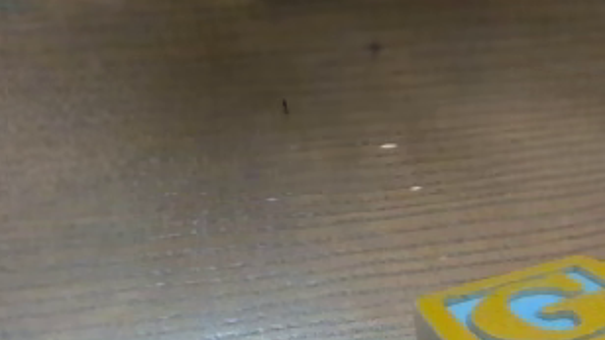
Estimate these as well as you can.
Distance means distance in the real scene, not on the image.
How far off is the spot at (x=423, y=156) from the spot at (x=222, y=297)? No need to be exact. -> Estimated: 8 cm.
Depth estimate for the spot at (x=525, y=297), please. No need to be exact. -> It's about 8 cm away.
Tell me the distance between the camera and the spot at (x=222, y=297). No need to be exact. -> The spot at (x=222, y=297) sits about 21 cm away.
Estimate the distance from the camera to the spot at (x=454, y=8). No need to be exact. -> 23 cm, roughly.
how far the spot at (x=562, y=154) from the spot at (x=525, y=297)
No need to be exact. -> roughly 16 cm
